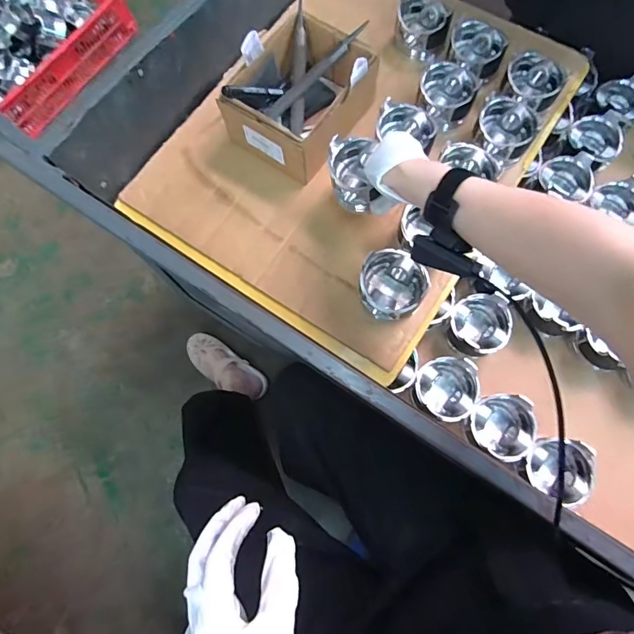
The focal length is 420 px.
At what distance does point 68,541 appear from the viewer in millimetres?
1057

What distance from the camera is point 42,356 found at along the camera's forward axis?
112.4 cm

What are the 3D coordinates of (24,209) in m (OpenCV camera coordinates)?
(-0.902, -0.334, 1.304)

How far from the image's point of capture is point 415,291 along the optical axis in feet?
1.839

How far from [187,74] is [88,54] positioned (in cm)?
99.0

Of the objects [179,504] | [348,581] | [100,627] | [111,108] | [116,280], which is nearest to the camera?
[348,581]

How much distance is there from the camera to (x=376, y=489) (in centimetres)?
51.2

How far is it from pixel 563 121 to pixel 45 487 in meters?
1.399

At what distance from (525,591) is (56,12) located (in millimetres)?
1756

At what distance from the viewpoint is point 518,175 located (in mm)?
643

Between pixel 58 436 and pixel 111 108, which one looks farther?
pixel 58 436

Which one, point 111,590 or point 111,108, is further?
point 111,590

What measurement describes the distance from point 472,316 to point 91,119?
601 millimetres

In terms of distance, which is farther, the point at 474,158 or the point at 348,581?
the point at 474,158

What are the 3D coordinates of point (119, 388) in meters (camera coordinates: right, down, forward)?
(-0.513, 0.186, 1.105)

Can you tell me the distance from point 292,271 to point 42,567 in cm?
103.1

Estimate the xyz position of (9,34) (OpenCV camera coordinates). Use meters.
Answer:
(-0.937, -0.864, 1.280)

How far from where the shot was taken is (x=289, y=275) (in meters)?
0.599

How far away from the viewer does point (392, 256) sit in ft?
1.822

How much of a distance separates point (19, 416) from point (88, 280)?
395 mm

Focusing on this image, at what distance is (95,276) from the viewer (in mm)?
1228

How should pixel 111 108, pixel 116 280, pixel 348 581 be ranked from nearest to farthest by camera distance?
pixel 348 581 → pixel 111 108 → pixel 116 280

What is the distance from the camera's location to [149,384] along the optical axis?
1126 mm
